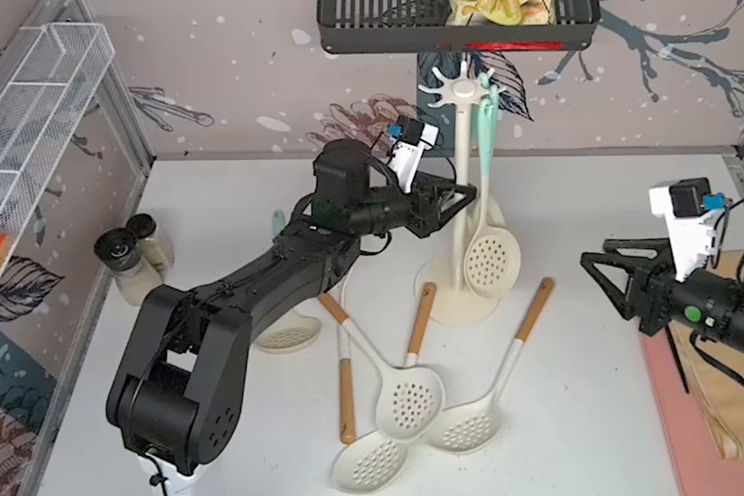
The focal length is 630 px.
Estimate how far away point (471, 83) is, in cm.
74.6
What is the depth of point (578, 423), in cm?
89.4
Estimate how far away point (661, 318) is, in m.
0.611
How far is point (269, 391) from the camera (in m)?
0.926
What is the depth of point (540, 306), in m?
1.001
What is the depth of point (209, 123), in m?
1.228
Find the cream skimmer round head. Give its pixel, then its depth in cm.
(376, 461), 84.8 cm
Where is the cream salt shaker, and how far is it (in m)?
(157, 256), 1.027 m
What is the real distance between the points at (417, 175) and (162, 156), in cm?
69.8
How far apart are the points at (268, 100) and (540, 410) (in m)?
0.727
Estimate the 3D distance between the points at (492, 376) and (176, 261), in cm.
56.3
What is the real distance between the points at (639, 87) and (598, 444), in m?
0.664
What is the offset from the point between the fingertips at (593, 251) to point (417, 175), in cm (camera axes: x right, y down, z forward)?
-18.9, -8.7, 11.0
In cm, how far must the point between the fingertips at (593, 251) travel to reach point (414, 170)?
24.2
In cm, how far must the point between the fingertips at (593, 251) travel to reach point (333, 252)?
28.3
